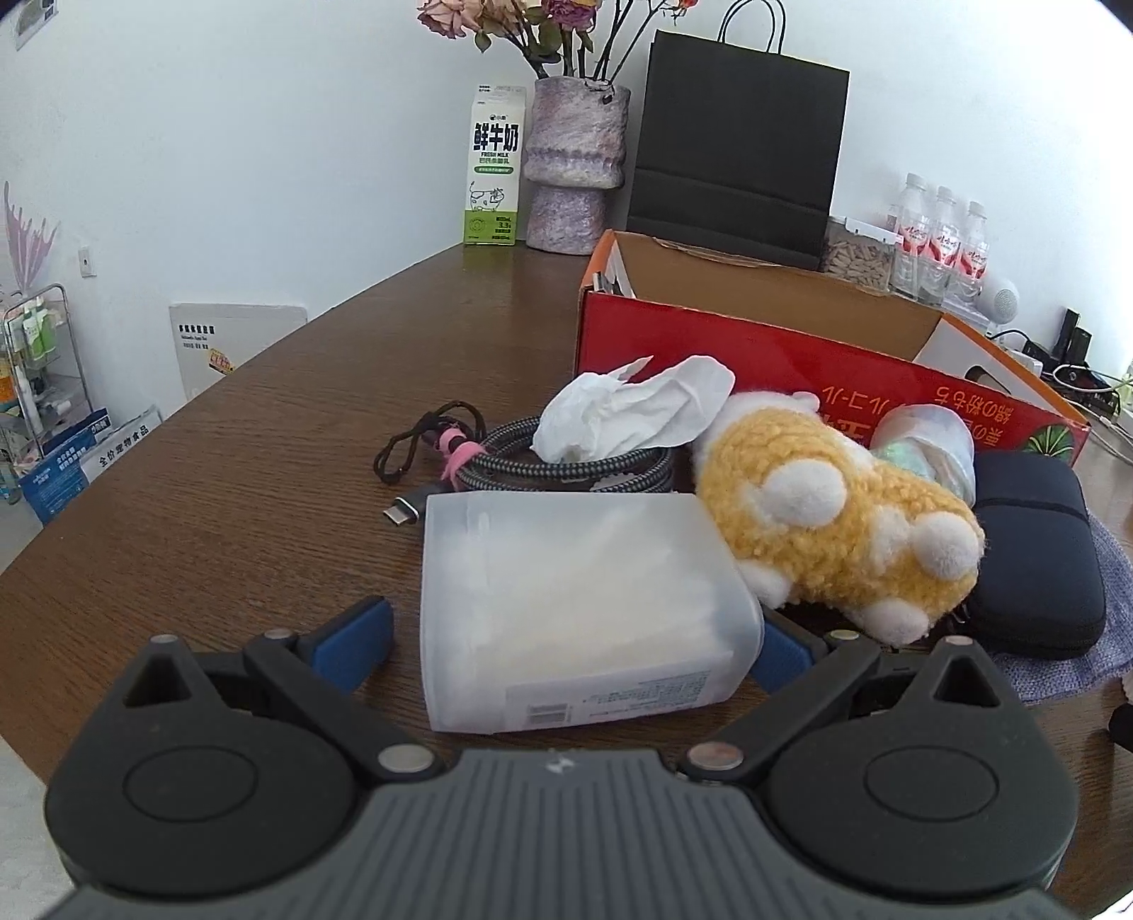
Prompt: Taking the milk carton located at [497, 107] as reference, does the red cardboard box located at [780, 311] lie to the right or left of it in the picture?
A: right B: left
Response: A

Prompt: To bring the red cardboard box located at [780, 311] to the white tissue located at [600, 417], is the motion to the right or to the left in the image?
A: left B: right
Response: A

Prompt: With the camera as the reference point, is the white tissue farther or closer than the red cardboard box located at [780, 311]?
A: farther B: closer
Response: B

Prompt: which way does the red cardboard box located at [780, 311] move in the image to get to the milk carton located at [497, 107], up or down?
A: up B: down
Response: A

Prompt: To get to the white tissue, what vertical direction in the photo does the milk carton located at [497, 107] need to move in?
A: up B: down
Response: B

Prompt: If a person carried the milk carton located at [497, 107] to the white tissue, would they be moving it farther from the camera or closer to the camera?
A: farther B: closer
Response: B

